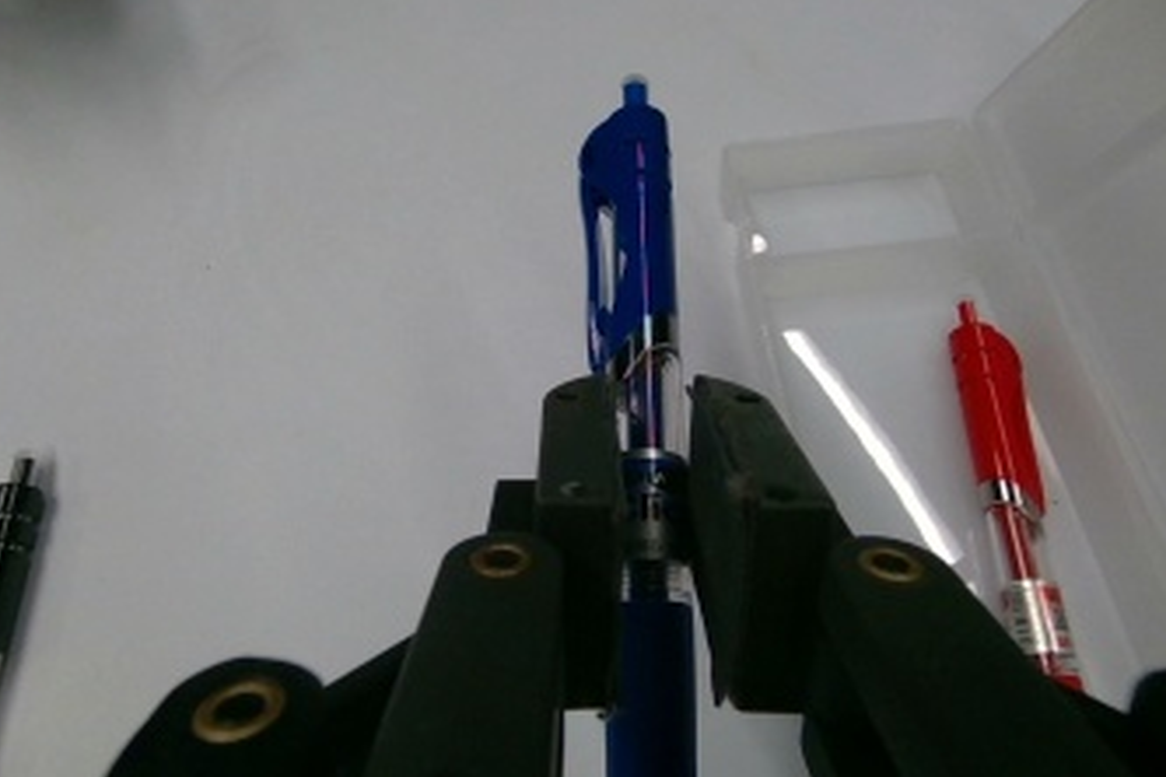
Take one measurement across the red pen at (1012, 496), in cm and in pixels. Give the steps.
Real span ~ 1.2 cm
Edge pixels: (986, 501), (1041, 491)
Span in the image = sqrt((1041 - 986)**2 + (501 - 491)**2) = 56 px
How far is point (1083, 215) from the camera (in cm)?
19.0
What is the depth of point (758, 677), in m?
0.070
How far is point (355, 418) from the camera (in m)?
0.210
